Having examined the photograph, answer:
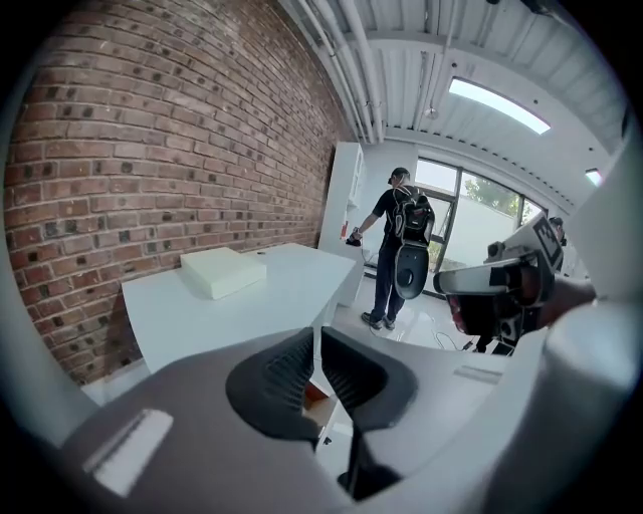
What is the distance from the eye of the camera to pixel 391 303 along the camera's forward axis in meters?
1.48

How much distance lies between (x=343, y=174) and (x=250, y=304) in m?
1.62

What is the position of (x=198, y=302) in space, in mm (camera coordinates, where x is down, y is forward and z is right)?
(149, 383, -366)

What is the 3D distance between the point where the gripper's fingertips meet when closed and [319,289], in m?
0.54

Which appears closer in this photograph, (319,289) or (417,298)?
(319,289)

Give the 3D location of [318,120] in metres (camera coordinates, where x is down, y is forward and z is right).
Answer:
(-1.269, 1.161, 0.011)

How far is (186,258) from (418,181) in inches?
143.62

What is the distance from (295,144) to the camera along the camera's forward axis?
100.3 cm

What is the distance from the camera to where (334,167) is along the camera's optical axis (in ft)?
5.19

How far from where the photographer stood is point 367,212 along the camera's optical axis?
271.3 centimetres

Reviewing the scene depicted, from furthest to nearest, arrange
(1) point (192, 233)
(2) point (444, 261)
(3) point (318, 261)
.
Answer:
(2) point (444, 261)
(3) point (318, 261)
(1) point (192, 233)

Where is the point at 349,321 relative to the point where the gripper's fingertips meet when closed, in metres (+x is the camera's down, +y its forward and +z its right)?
(0.686, 1.450, 0.334)

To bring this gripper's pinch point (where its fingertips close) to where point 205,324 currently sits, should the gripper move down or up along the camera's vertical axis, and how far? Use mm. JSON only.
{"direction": "down", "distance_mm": 130}

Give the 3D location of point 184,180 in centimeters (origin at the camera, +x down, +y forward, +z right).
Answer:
(-29.9, 45.3, -53.5)

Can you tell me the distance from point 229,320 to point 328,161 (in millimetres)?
1791

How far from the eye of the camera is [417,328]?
61.37 inches

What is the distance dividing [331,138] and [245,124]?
1.21 m

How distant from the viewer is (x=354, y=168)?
1.51 meters

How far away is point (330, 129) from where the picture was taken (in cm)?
138.7

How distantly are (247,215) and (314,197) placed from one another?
0.90m

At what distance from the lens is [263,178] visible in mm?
851

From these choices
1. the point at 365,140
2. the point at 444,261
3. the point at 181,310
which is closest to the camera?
the point at 181,310

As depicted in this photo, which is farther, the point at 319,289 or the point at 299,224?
the point at 299,224

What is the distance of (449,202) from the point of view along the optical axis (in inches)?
95.47

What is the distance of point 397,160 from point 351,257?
220.1cm

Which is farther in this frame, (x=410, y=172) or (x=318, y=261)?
(x=410, y=172)

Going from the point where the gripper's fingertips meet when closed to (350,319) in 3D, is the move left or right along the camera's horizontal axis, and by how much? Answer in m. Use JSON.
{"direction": "right", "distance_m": 0.354}
